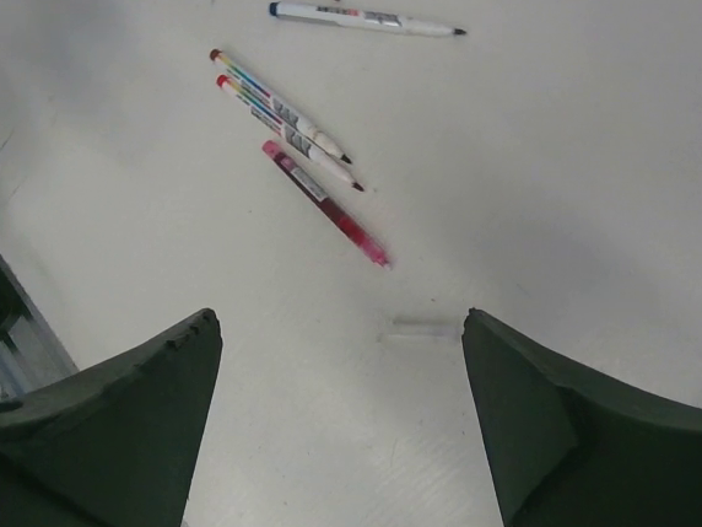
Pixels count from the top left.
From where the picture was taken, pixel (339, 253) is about 12.0 in away.
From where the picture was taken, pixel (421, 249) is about 11.4 in away.
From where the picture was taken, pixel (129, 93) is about 14.4 in away.
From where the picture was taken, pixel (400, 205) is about 11.6 in away.
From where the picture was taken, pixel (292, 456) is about 12.0 in away.
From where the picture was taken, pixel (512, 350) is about 4.2 in away.
